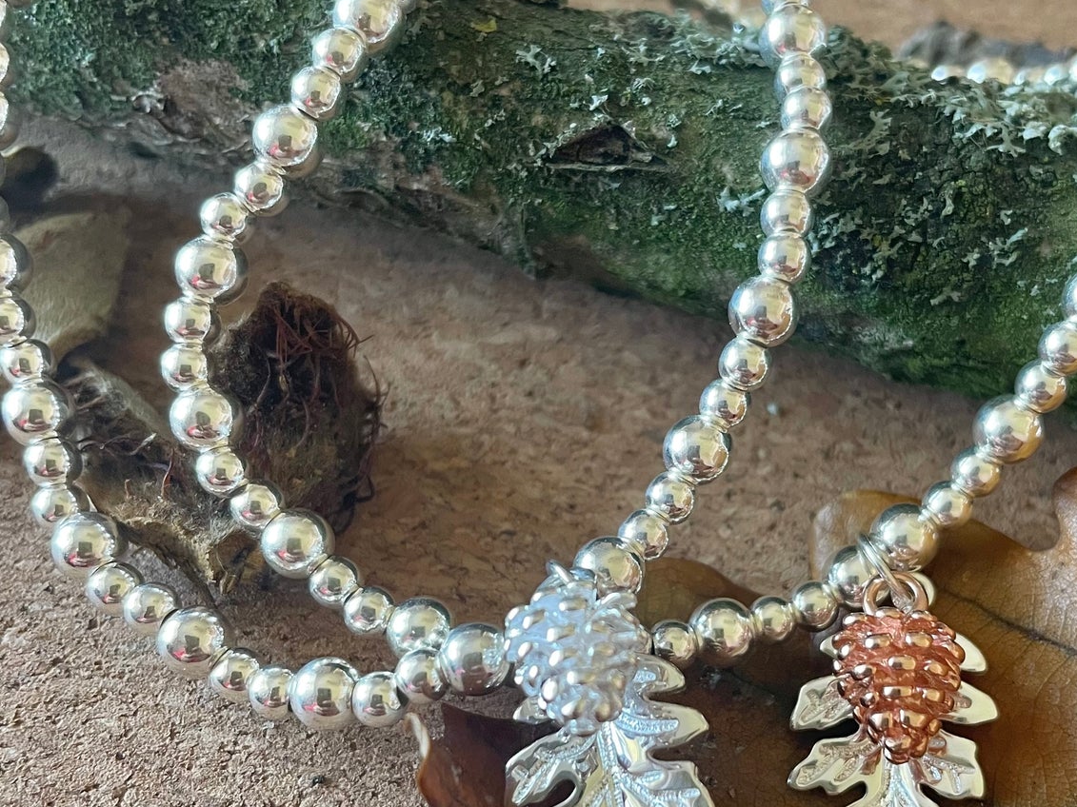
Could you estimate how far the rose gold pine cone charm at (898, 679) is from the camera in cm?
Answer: ~12.8 cm
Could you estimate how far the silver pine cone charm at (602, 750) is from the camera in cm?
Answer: ~12.9 cm
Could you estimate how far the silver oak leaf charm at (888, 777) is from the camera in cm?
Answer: ~12.7 cm
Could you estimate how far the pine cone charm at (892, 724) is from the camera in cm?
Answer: ~12.7 cm
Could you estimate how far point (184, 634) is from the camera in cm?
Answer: ~13.4 cm
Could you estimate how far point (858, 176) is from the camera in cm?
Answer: ~14.6 cm
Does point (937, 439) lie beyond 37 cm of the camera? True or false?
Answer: False
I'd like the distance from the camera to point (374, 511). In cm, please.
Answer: ~15.0 cm
